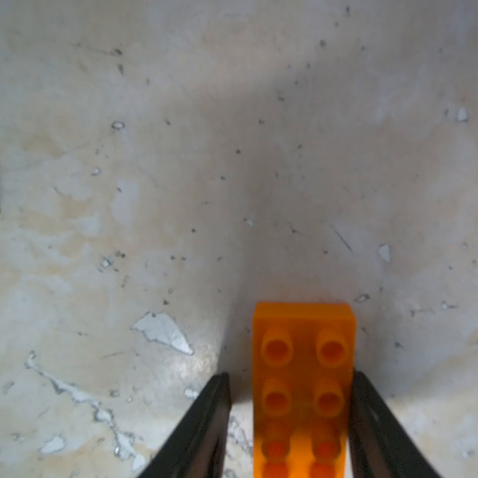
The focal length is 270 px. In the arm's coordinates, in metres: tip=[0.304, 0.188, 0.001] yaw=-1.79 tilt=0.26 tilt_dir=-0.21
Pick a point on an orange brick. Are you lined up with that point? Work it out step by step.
Orange brick: at (303, 353)
Spot straight below the gripper: (278, 389)
Error right in the picture ≈ 0.007 m
Error up in the picture ≈ 0.023 m
Picture right, in the arm's axes = (cos(yaw), sin(yaw)) = (cos(-1.79), sin(-1.79)) = (-0.217, -0.976)
Picture up, in the arm's axes = (-sin(yaw), cos(yaw)) = (0.976, -0.217)
Move = error right * picture right + error up * picture up = 0.007 * (-0.217, -0.976) + 0.023 * (0.976, -0.217) = (0.021, -0.012) m
Target = tip + move = (0.304, 0.188) + (0.021, -0.012) = (0.325, 0.176) m
Length of the move = sqrt(0.021^2 + (-0.012)^2) = 0.024 m
Lined up (within 0.02 m)? 0.024 >= 0.02, so no
